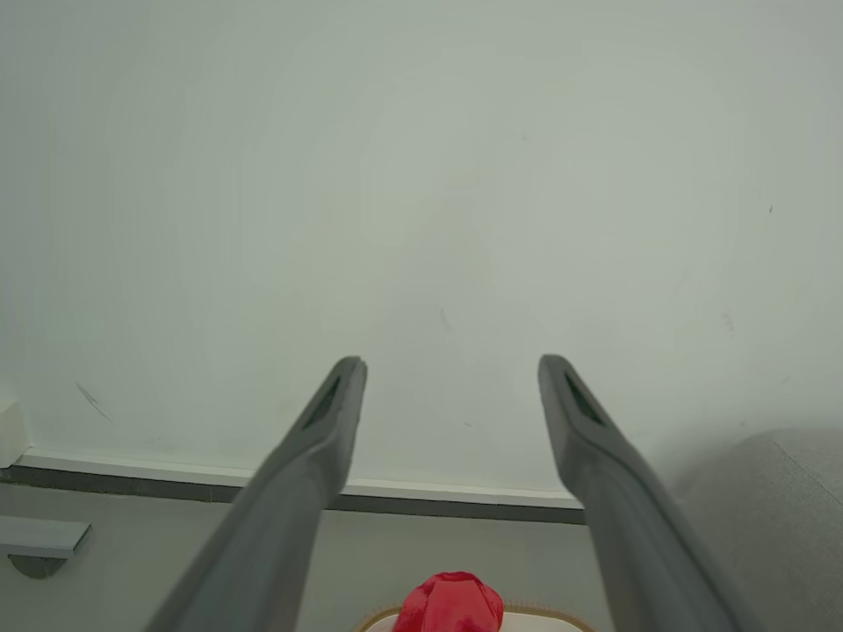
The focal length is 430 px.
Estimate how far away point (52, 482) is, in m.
0.631
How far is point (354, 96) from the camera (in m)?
0.465
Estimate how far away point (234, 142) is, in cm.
47.3
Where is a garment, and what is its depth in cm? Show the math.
Position in the image: (450, 604)
Edges: (404, 602), (501, 602)
Size in pixels = 501 − 404 = 97 px
Actual size ≈ 10.9 cm
Depth = focal length × actual size ÷ size in pixels = 430 × 10.9 ÷ 97 = 48.3 cm
